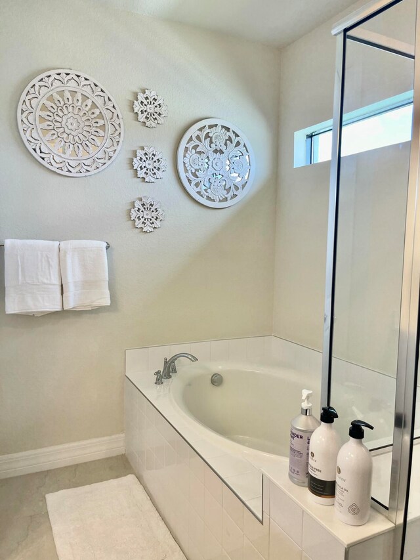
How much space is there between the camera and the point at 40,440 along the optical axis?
92.7 inches

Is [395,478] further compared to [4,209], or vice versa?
[4,209]

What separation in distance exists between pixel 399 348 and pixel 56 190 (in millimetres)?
1910

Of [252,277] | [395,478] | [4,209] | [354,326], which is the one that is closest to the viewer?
[395,478]

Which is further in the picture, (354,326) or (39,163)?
(39,163)

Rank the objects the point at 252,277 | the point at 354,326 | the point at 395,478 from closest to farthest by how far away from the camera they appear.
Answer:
the point at 395,478 < the point at 354,326 < the point at 252,277

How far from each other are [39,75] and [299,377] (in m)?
2.14

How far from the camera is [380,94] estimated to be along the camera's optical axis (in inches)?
49.1

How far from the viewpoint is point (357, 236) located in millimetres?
1279

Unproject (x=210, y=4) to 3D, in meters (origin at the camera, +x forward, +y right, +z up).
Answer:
(2.31, 0.01, 1.51)

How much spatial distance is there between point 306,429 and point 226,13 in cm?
230

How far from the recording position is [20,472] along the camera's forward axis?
230cm

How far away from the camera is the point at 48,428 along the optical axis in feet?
7.77

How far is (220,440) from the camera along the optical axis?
1687 mm

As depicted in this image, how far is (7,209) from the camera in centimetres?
219

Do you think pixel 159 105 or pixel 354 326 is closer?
pixel 354 326

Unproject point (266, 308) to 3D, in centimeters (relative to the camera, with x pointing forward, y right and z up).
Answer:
(294, 40, -20)

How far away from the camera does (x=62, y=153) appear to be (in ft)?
7.42

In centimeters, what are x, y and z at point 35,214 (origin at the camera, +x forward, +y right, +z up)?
(225, -93, 35)

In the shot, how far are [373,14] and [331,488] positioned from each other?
4.16 ft

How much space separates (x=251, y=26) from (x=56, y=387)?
7.91ft

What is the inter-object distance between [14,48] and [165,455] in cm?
213

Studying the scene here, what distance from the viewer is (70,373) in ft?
7.86
